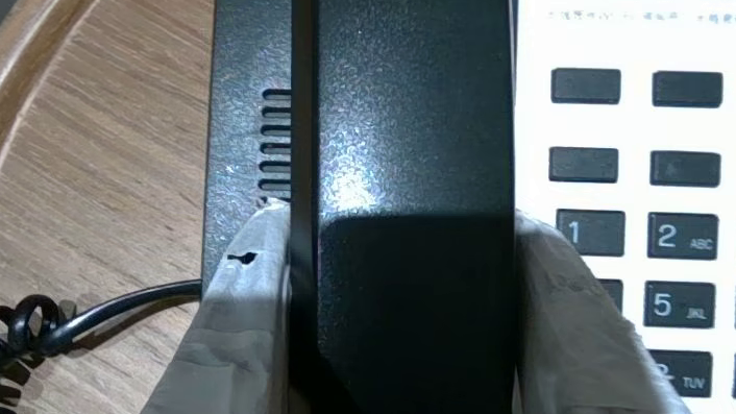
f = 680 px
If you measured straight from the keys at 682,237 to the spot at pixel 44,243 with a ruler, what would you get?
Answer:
Roughly 17.0 cm.
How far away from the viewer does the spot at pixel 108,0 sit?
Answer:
Roughly 20.9 cm.
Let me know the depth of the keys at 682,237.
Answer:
Roughly 14.8 cm.
